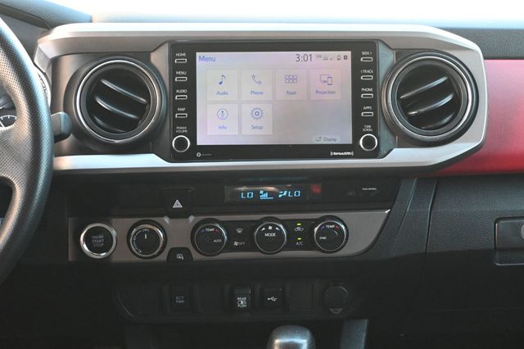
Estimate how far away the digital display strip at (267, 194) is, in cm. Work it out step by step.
Opposite edges: (224, 194), (321, 192)
Actual size ≈ 10.9 cm
Size in pixels = √((321 − 224)² + (194 − 192)²) = 97 px
Focal length ≈ 870 px
Distance from the camera = focal length × actual size ÷ size in pixels = 870 × 10.9 ÷ 97 = 97.8 cm
